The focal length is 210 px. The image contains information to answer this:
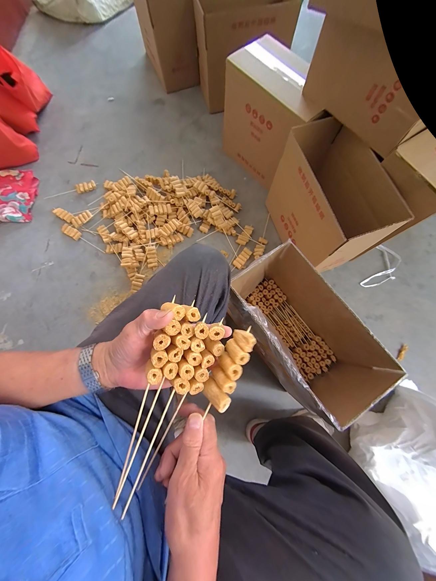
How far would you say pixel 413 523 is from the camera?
450 mm

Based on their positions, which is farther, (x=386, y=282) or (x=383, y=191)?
(x=386, y=282)

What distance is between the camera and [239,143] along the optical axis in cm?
89.5

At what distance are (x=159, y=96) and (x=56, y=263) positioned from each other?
1001 mm

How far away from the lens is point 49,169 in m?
0.934

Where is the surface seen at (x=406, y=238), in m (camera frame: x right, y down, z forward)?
(0.811, -0.222, 0.891)

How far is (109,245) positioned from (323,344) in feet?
2.875

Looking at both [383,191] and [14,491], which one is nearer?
[14,491]

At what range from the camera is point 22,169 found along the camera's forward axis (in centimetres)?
91.5

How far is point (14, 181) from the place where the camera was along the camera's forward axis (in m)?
0.907

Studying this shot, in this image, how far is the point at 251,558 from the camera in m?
0.254

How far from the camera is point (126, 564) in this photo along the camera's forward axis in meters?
0.199

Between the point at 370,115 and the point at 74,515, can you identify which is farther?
the point at 370,115

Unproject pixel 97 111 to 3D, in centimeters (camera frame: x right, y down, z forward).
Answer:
(-63.5, -94.1, 109.0)

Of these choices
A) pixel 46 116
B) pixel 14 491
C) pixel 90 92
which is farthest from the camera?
pixel 90 92

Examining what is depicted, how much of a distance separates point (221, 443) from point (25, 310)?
865mm

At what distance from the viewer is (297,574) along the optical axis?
0.235 meters

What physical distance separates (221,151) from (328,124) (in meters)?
0.493

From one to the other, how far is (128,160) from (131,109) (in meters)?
0.310

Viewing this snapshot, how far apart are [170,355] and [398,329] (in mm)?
902

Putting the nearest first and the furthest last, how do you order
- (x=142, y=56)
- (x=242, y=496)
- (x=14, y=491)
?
(x=14, y=491)
(x=242, y=496)
(x=142, y=56)

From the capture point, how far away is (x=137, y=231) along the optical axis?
84.7cm

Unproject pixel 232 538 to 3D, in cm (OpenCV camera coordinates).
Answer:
(1.9, 33.2, 27.8)
